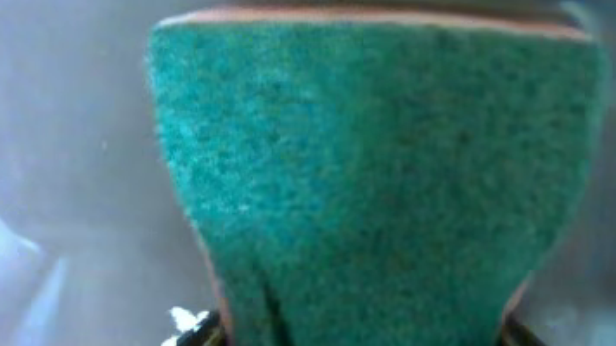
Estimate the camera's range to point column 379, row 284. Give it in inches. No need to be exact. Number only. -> 3
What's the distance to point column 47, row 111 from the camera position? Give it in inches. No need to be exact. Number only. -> 4
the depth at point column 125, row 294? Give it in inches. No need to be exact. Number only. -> 4
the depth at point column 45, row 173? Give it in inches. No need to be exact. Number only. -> 4
